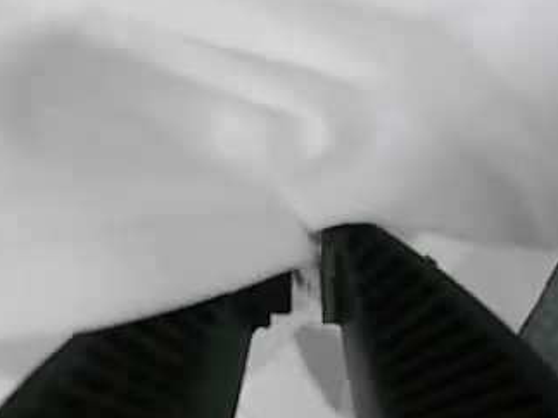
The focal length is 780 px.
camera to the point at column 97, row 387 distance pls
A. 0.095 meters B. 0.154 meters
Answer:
A.
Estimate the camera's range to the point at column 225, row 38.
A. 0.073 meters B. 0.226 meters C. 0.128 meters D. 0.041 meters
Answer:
C.
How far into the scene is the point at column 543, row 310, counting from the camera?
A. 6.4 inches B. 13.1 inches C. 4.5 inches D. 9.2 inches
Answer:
A.
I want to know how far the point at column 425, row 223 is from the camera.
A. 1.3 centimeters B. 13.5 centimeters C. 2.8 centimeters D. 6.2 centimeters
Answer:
B.
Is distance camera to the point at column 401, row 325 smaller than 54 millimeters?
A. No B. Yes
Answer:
A.
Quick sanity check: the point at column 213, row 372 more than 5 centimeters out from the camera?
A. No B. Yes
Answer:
B.
